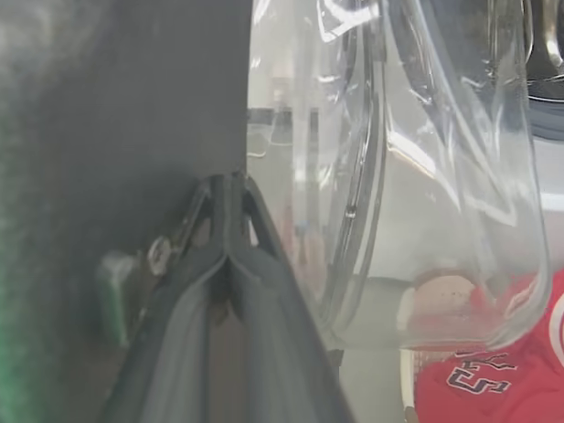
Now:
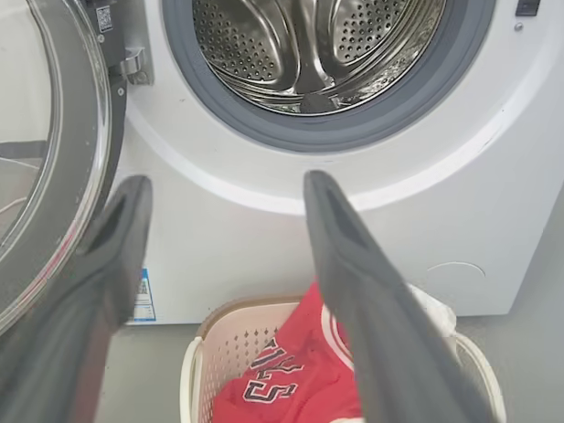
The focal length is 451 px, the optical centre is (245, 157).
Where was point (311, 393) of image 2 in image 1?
[527, 394]
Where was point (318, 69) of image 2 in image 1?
[553, 54]
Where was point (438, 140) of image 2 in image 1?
out of view
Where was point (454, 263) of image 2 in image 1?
out of view
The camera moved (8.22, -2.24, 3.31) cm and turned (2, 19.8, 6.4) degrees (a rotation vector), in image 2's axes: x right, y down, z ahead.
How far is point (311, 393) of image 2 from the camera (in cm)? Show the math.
In image 1: (527, 394)
Lens distortion: too large to triangulate
Depth by eye ~ 52.9 cm
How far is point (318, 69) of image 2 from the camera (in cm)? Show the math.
In image 1: (553, 54)
Lens distortion: too large to triangulate
Depth by eye ~ 88.2 cm
